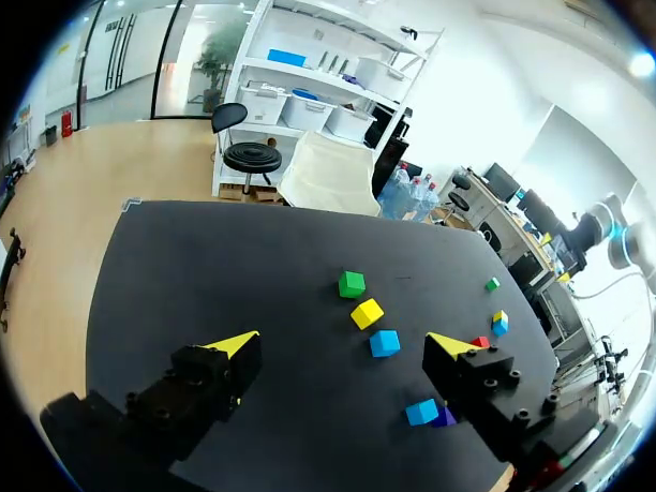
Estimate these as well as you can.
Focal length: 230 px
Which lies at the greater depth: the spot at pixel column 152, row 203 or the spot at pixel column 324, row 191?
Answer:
spot at pixel column 324, row 191
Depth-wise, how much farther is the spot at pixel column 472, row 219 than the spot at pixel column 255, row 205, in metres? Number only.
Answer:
2.59
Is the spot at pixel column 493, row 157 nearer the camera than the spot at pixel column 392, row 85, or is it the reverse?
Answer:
spot at pixel column 392, row 85
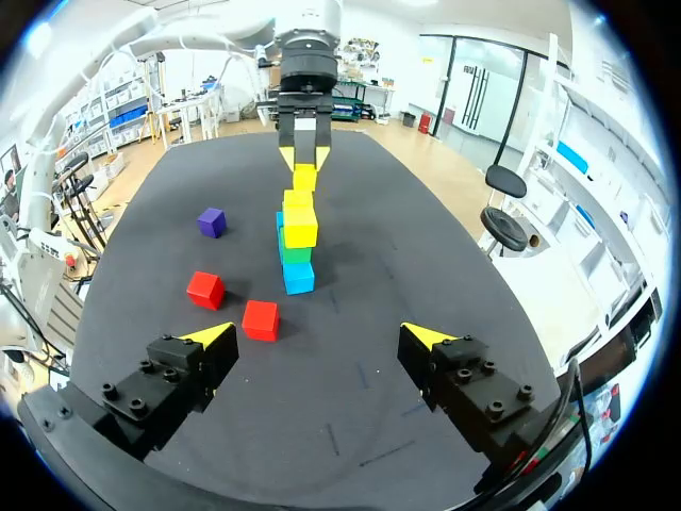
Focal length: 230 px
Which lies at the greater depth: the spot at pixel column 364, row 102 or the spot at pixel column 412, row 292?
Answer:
spot at pixel column 364, row 102
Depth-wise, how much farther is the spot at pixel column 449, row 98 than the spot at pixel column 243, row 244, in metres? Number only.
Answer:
2.83
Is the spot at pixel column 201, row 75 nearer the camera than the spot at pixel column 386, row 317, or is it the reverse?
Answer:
spot at pixel column 386, row 317
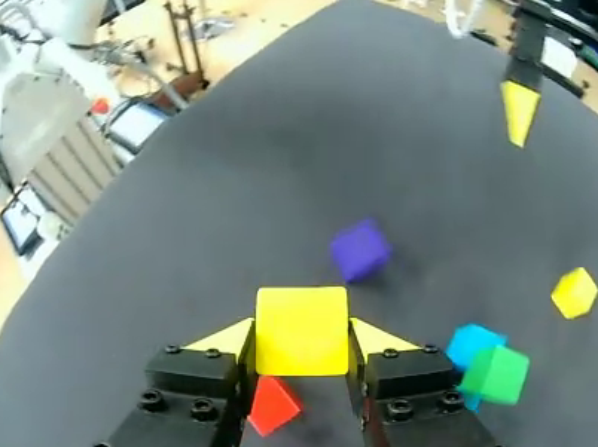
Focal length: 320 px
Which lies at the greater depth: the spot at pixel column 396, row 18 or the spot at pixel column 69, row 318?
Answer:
spot at pixel column 396, row 18
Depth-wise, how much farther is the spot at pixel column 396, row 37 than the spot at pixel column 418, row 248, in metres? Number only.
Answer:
0.15
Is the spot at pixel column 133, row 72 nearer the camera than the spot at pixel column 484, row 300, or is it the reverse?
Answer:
spot at pixel column 484, row 300
